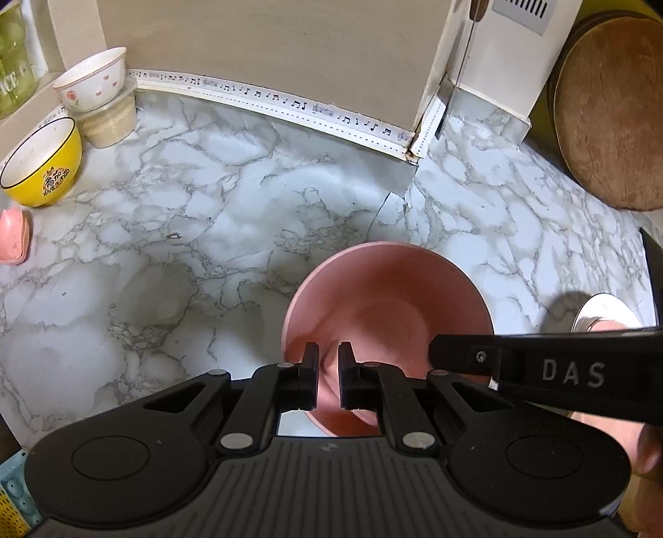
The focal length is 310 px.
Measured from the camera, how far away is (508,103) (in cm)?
36.6

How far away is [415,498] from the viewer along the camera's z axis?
4.2 centimetres

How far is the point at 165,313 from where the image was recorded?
232 millimetres

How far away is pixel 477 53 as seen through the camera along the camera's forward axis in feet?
1.075

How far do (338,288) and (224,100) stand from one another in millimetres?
271

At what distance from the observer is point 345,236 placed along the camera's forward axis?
0.936 ft

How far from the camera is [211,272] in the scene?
25.4cm

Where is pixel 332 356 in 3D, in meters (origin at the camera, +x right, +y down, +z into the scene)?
(0.002, 0.047, 0.172)

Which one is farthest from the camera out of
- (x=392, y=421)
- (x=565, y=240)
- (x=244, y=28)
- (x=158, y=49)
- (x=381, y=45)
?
(x=565, y=240)

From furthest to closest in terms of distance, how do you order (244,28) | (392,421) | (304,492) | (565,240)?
(565,240)
(244,28)
(392,421)
(304,492)

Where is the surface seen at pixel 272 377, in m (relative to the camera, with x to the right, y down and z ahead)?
(-0.018, 0.033, 0.095)

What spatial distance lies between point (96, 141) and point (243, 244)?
0.300m

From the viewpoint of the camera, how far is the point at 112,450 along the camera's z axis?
0.046 metres

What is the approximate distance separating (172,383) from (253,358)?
6.8 cm

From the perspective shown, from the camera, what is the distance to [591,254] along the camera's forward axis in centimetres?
32.0

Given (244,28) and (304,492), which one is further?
(244,28)

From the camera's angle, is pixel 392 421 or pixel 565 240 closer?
pixel 392 421

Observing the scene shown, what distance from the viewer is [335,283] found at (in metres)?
0.165

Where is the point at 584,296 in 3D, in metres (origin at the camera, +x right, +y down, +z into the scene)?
(0.314, 0.027, 0.283)

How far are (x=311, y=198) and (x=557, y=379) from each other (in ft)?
0.899

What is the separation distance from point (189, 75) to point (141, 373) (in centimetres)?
34.1

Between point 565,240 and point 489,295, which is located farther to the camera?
point 565,240

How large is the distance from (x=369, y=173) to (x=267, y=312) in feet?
0.567
